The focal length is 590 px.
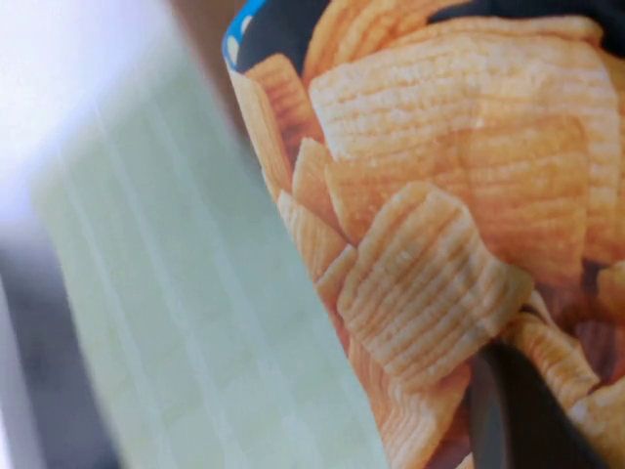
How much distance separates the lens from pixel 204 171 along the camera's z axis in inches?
19.59

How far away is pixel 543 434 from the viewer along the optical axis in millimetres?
80

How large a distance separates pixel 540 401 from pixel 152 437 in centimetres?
40.6

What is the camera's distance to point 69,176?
0.555 m

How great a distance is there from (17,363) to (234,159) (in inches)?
10.45

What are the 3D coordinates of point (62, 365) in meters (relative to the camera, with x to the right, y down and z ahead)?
(-0.215, 0.109, 0.522)

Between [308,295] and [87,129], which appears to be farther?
[87,129]

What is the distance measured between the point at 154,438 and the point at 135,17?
1.065 feet

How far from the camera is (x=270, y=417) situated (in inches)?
16.36

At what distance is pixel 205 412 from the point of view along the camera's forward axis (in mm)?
435

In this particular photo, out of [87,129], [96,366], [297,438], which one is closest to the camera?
[297,438]

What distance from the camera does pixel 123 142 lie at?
0.540m

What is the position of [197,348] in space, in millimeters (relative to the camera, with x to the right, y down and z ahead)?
(-85, 81, 454)

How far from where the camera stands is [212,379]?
44.1cm

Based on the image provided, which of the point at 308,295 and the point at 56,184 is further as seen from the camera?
the point at 56,184

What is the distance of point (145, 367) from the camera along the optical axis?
18.38 inches

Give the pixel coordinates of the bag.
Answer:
(438,195)

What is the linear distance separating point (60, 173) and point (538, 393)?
1.771 feet
